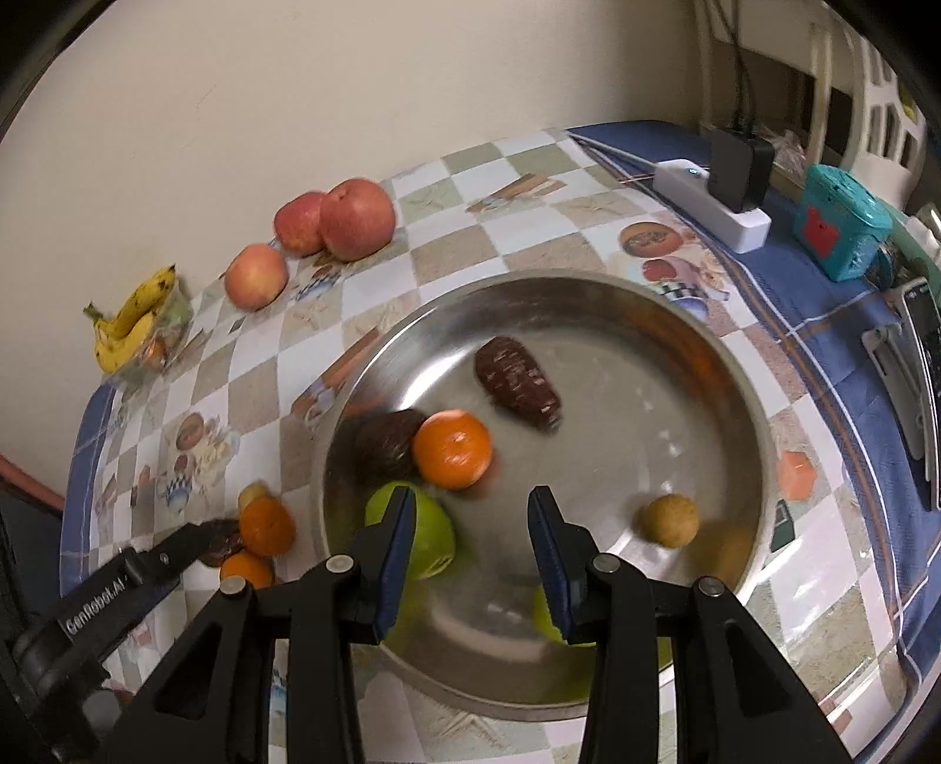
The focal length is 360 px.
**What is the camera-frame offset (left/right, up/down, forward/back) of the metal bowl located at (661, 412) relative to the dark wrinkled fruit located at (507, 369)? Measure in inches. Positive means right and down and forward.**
[+3.4, +0.9, -0.3]

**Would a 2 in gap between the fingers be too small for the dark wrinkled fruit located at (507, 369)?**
no

